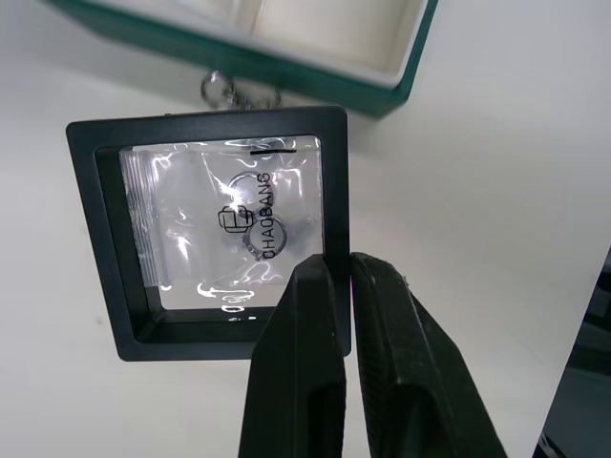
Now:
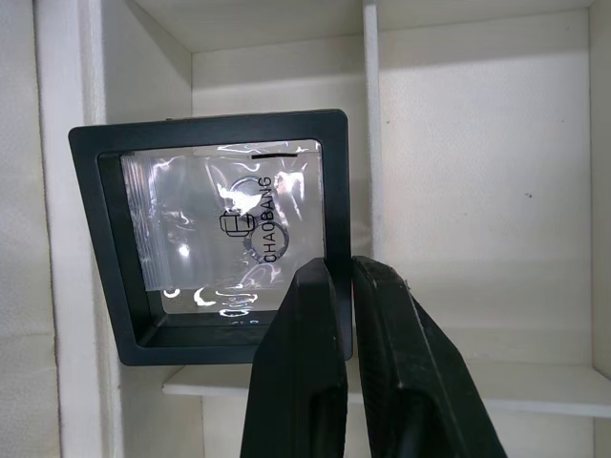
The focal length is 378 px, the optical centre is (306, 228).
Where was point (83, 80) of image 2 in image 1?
out of view
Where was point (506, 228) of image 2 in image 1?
out of view
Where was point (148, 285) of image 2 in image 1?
moved
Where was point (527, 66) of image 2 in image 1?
out of view
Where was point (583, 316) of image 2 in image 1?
out of view
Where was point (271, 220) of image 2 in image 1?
moved
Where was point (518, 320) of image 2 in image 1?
out of view
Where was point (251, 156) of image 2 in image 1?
moved
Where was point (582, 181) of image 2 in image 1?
out of view
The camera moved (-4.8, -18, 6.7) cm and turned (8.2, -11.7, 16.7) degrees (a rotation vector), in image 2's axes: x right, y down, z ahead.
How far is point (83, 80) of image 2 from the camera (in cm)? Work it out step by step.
In image 1: out of view, so can't triangulate
Depth by eye ≈ 12.2 cm
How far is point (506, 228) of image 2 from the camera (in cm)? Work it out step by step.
In image 1: out of view, so can't triangulate
Depth by eye ≈ 14.7 cm
